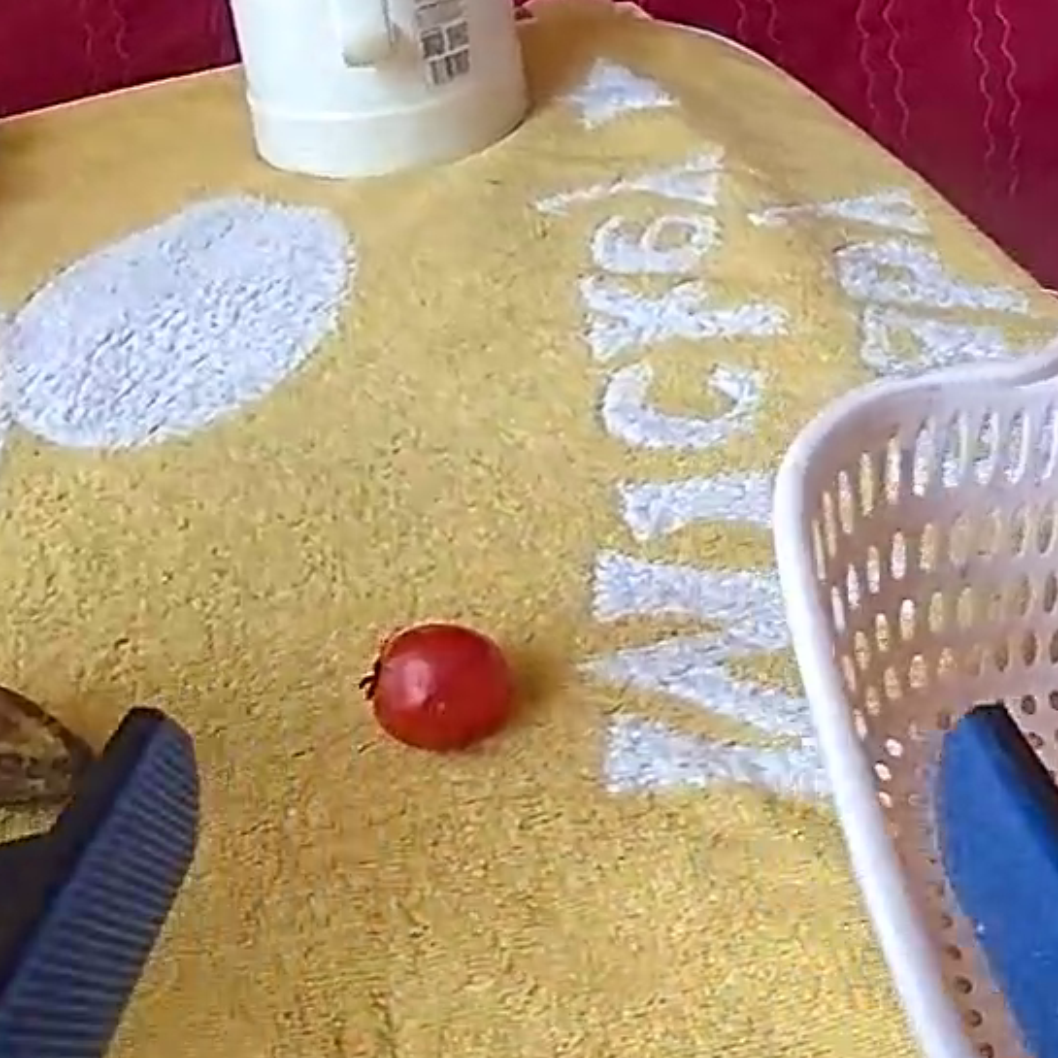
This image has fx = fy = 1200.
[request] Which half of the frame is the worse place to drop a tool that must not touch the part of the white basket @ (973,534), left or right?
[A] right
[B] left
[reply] [A]
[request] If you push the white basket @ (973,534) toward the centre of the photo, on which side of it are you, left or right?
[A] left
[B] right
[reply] [B]
